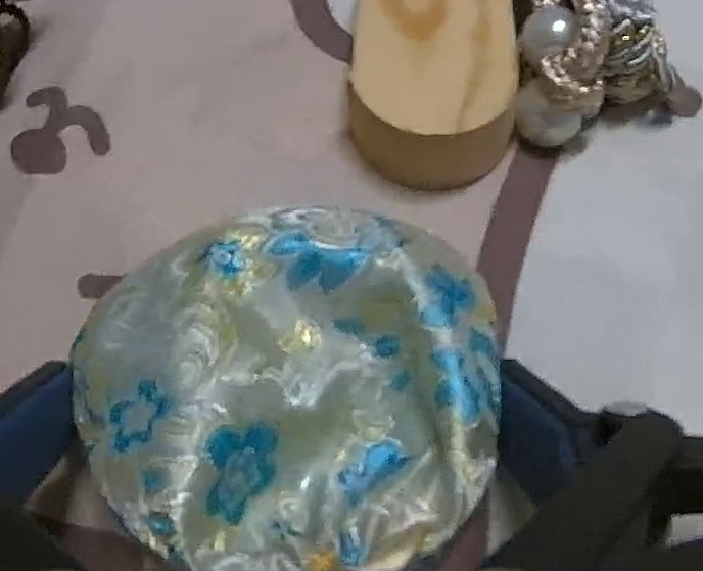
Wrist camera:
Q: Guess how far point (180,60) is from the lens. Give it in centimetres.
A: Approx. 21.8 centimetres.
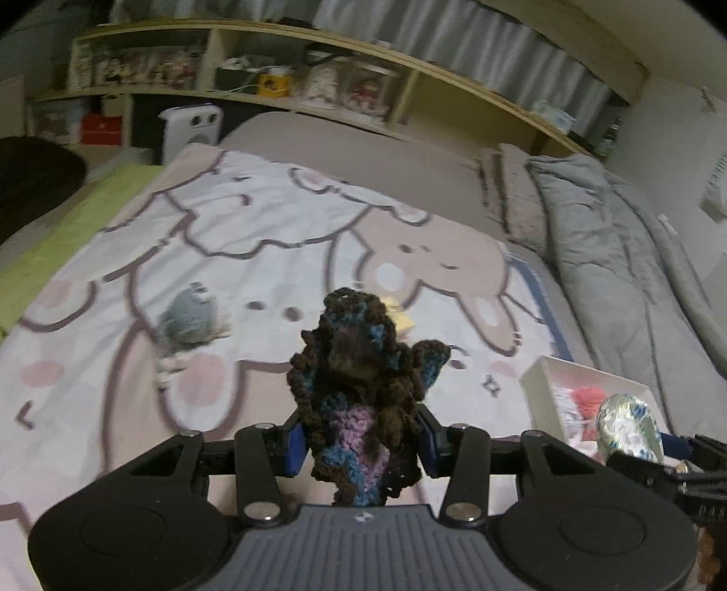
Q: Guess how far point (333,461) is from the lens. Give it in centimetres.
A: Approx. 10.9 centimetres.
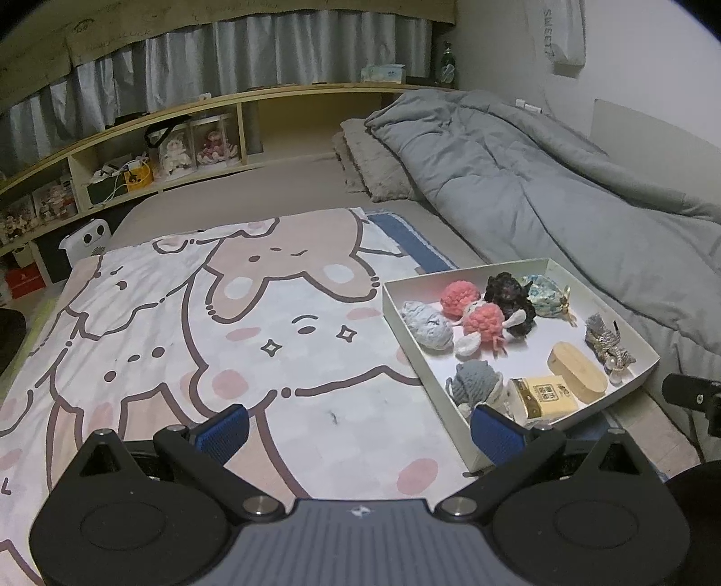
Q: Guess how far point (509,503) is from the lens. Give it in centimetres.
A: Approx. 5.8 centimetres.
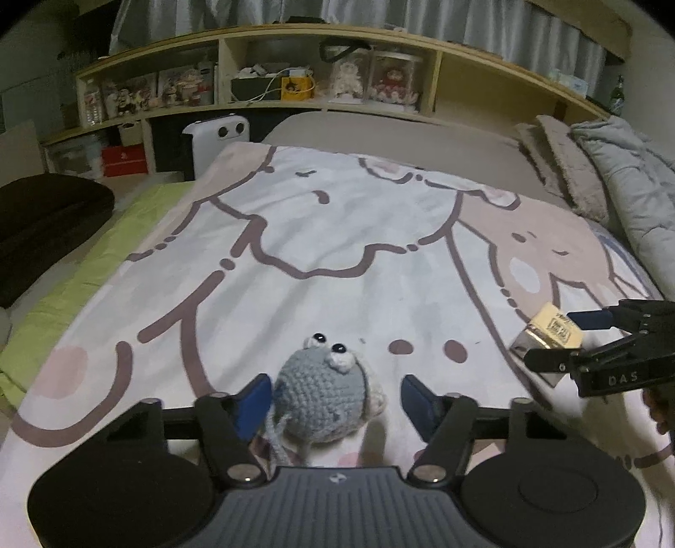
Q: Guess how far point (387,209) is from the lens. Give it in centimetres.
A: Approx. 38.2 centimetres.
